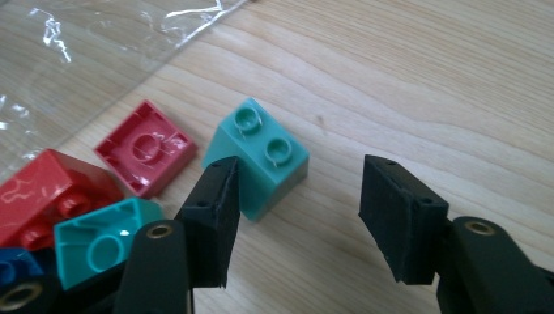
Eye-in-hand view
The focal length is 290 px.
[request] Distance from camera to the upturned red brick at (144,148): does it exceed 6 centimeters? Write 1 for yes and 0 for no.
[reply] 1
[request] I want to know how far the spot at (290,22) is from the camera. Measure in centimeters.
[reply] ~14.7 centimeters
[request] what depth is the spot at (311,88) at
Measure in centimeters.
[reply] ~13.6 centimeters
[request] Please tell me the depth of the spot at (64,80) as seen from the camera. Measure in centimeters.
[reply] ~14.9 centimeters
